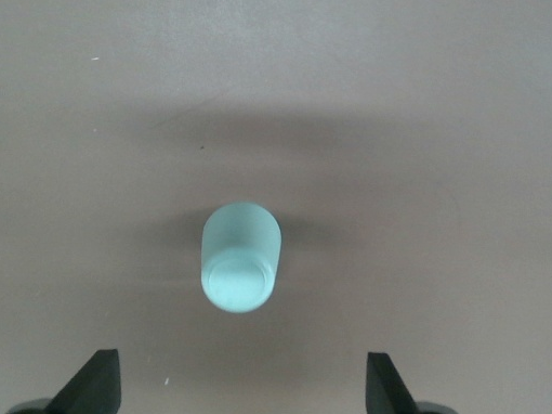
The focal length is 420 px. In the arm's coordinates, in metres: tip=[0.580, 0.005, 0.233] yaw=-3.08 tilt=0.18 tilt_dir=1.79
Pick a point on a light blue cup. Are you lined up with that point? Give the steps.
Light blue cup: pixel (242, 237)
Where the gripper would land: (253, 200)
Gap right in the picture ≈ -0.008 m
Gap up in the picture ≈ -0.012 m
Picture right, in the arm's axes = (cos(yaw), sin(yaw)) = (cos(-3.08), sin(-3.08)) = (-0.998, -0.062)
Picture up, in the arm's axes = (-sin(yaw), cos(yaw)) = (0.062, -0.998)
Move = gap right × picture right + gap up × picture up = -0.008 × (-0.998, -0.062) + (-0.012) × (0.062, -0.998) = (0.007, 0.012) m
New position = tip + move = (0.580, 0.005) + (0.007, 0.012) = (0.587, 0.017) m
Length of the move = √(0.007² + 0.012²) = 0.014 m
Lined up (within 0.02 m)? 0.014 < 0.02, so yes
